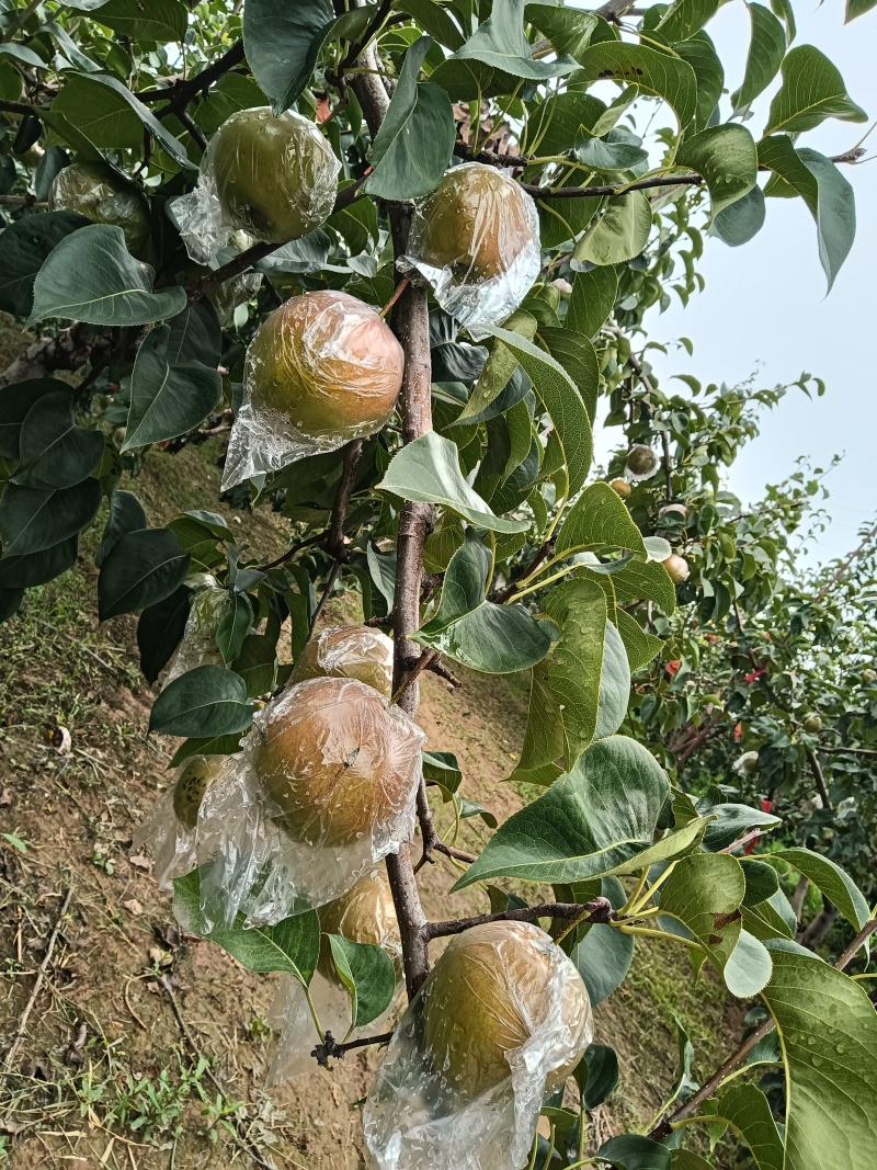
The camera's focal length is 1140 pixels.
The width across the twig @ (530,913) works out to 0.007 m.
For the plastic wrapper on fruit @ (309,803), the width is 0.086 m.
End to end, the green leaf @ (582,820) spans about 0.115 m.
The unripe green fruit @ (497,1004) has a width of 0.078 m.
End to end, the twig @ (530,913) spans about 0.089 m.
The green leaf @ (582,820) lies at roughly 0.543 m from the camera.
